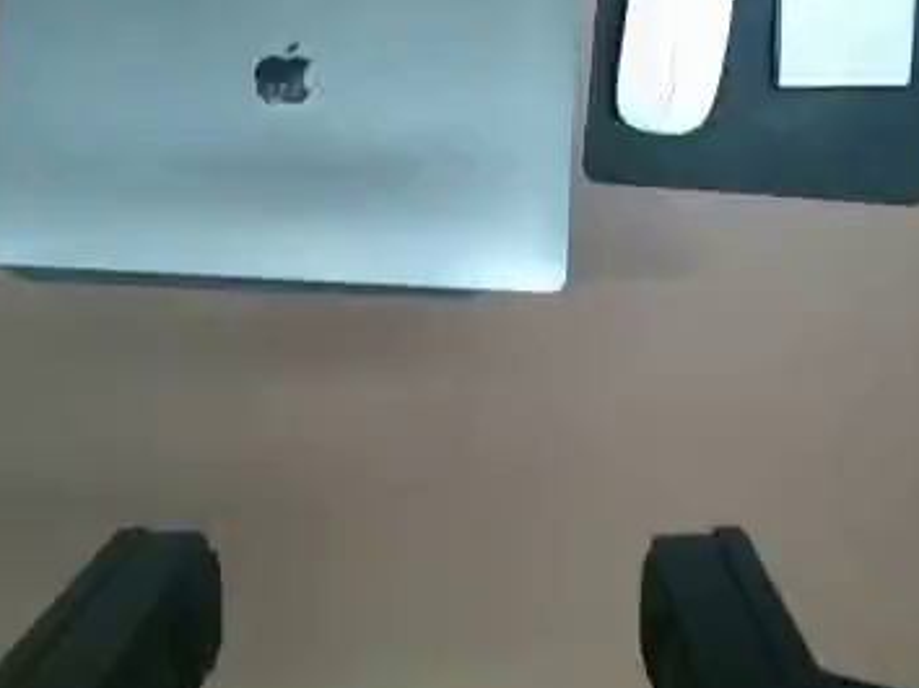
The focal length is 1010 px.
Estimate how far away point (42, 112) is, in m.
0.51
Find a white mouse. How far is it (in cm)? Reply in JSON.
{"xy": [673, 37], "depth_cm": 55.4}
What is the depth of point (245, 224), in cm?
50.8
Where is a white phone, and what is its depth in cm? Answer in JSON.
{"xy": [847, 6], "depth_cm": 55.9}
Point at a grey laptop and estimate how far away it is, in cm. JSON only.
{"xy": [279, 84], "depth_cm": 52.0}
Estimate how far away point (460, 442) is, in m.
0.63
